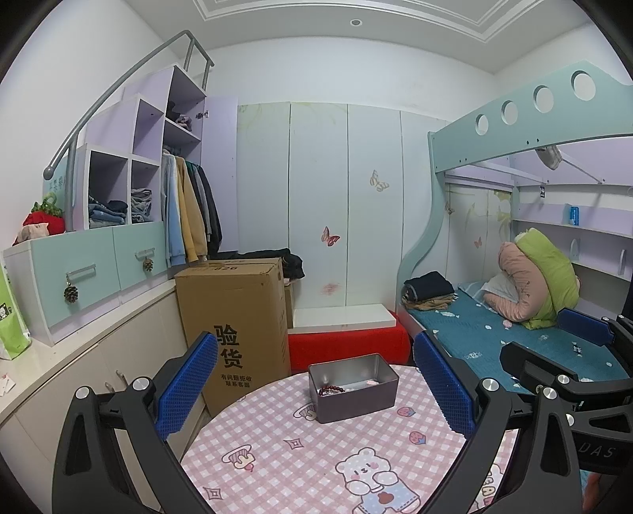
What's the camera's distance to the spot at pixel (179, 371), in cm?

7.7 cm

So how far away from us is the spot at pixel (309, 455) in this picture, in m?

0.285 m

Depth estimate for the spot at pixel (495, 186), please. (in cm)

159.5 cm

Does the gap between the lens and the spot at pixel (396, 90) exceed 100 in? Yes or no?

no

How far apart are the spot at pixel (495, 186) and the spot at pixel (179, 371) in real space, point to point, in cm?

228.3 cm

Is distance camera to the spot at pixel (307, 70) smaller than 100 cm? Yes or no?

no

